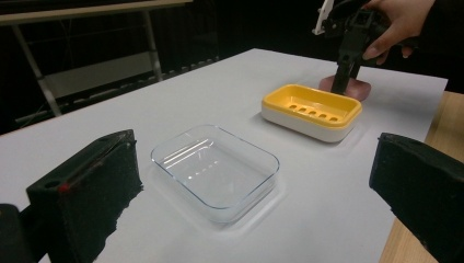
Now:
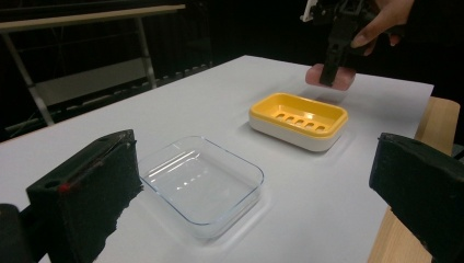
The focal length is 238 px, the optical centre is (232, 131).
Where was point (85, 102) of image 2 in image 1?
[92, 95]
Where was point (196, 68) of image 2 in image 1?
[202, 62]
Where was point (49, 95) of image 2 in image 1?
[58, 88]
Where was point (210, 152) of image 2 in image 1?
[224, 141]
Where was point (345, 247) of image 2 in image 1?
[361, 233]
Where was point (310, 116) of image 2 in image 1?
[322, 108]
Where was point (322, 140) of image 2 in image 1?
[335, 131]
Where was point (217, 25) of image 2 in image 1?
[225, 19]
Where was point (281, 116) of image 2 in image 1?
[293, 107]
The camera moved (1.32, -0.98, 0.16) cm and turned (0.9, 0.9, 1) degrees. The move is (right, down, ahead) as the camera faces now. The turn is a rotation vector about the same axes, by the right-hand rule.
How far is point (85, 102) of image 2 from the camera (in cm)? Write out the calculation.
Same point in image 1: (92, 95)
Lens distortion: small
With the camera's turn undone = (92, 95) rotated by (-0.9, -0.9, -1) degrees = (87, 101)
Parallax in x = 87 - 85 = 2 px, too small to triangulate
Depth by eye ≈ 205.2 cm
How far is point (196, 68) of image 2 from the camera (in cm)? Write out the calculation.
Same point in image 1: (202, 62)
Lens distortion: small
With the camera's turn undone = (202, 62) rotated by (-0.9, -0.9, -1) degrees = (197, 66)
Parallax in y = 66 - 68 = -2 px, too small to triangulate
Depth by eye ≈ 269.0 cm
